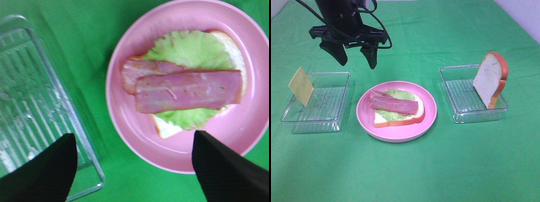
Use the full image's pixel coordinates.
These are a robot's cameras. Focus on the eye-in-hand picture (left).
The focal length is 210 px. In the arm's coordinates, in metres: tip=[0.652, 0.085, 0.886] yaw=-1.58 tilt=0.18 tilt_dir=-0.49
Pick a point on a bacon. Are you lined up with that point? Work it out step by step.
Bacon: at (189, 90)
Where the gripper would land: (122, 94)
Gap right in the picture ≈ 0.078 m
Gap up in the picture ≈ 0.008 m
Picture right, in the arm's axes = (cos(yaw), sin(yaw)) = (cos(-1.58), sin(-1.58)) = (-0.009, -1.000)
Picture up, in the arm's axes = (-sin(yaw), cos(yaw)) = (1.000, -0.009)
Move = gap right * picture right + gap up * picture up = 0.078 * (-0.009, -1.000) + 0.008 * (1.000, -0.009) = (0.007, -0.078) m
Target = tip + move = (0.652, 0.085) + (0.007, -0.078) = (0.659, 0.007) m
Length of the move = sqrt(0.007^2 + (-0.078)^2) = 0.078 m
Lined up (within 0.02 m)? 0.078 >= 0.02, so no
